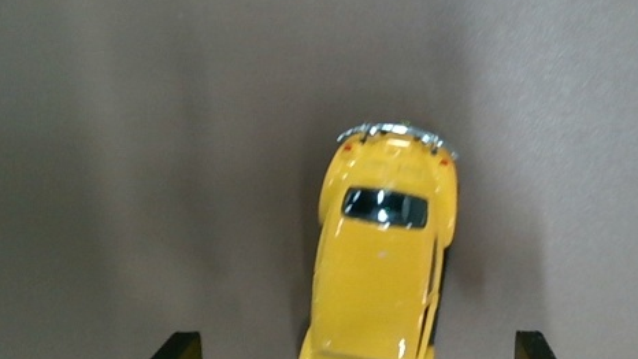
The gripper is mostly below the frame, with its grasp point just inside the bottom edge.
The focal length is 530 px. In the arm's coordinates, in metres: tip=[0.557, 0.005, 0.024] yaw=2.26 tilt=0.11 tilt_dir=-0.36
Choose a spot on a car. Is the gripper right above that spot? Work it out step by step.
Car: pixel (379, 281)
Spot straight below the gripper: (359, 342)
Gap right in the picture ≈ 0.008 m
Gap up in the picture ≈ 0.023 m
Picture right, in the arm's axes = (cos(yaw), sin(yaw)) = (cos(2.26), sin(2.26)) = (-0.636, 0.772)
Picture up, in the arm's axes = (-sin(yaw), cos(yaw)) = (-0.772, -0.636)
Move = gap right · picture right + gap up · picture up = 0.008 · (-0.636, 0.772) + 0.023 · (-0.772, -0.636) = (-0.023, -0.008) m
Target = tip + move = (0.557, 0.005) + (-0.023, -0.008) = (0.534, -0.003) m
Length of the move = √((-0.023)² + (-0.008)²) = 0.024 m
Lined up (within 0.02 m)? 0.024 ≥ 0.02, so no
